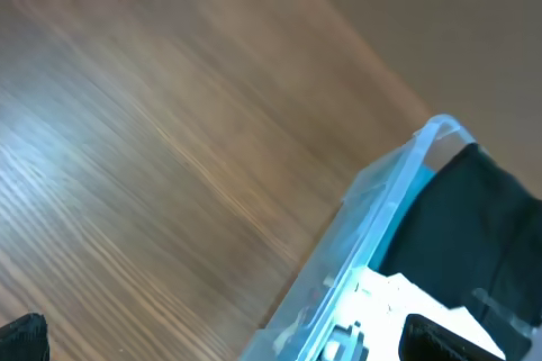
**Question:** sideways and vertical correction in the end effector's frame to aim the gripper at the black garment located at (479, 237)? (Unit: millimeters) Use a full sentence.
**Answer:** Aligning the claw with the black garment located at (479, 237) in the tool frame takes 270 millimeters to the right and 132 millimeters down.

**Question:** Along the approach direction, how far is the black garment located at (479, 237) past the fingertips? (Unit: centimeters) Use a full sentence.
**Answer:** The approach-axis offset between the TCP and the black garment located at (479, 237) is 26.2 centimeters.

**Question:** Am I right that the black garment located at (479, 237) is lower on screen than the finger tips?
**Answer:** No.

